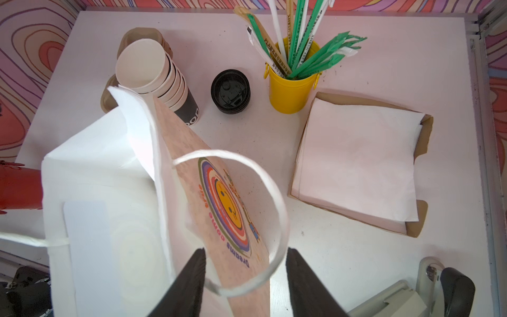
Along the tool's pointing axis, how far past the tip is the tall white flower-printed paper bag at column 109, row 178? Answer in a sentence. For the fingertips to be even with the tall white flower-printed paper bag at column 109, row 178, the arm must advance 10.8 cm.
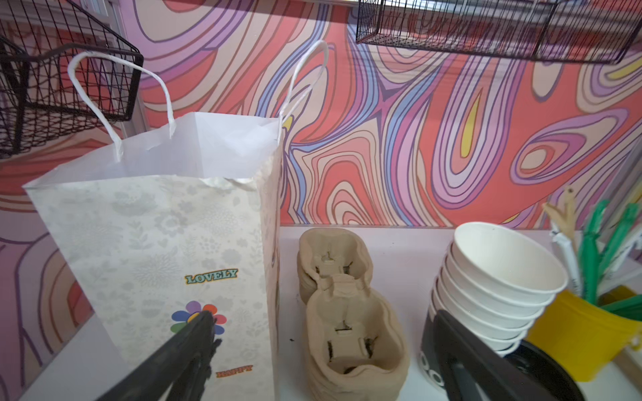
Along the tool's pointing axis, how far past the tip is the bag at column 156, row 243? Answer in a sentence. For the fingertips to be even with the bag at column 156, row 243, the arm must advance 4.4 cm.
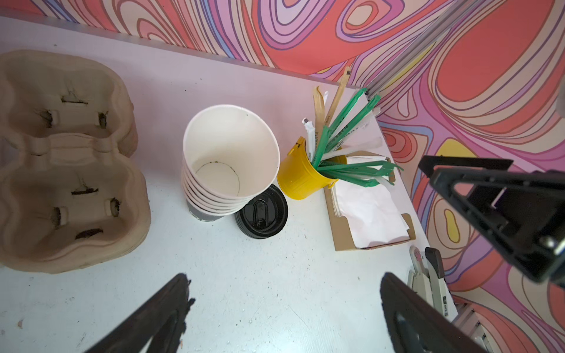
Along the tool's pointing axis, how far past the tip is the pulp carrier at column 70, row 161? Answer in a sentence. For the fingertips to be even with the pulp carrier at column 70, row 161, the arm must advance 12.0 cm.
